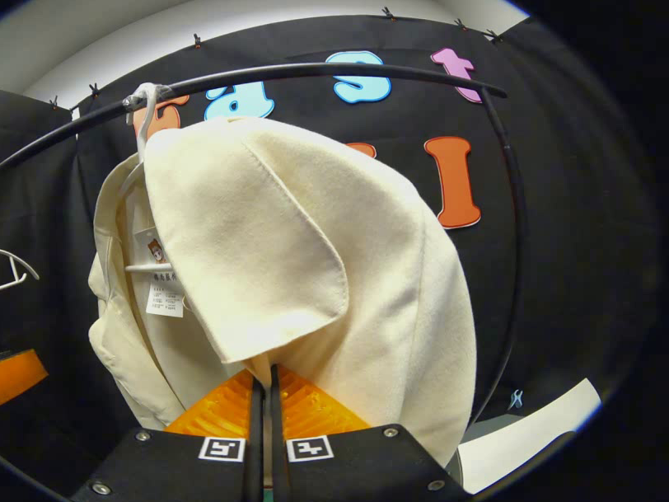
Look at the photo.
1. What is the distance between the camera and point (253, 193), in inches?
4.5
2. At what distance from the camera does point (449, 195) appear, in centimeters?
73.7
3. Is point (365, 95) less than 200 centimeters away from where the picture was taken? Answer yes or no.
yes
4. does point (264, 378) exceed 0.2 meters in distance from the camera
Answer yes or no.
no
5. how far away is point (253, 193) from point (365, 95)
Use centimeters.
78.3
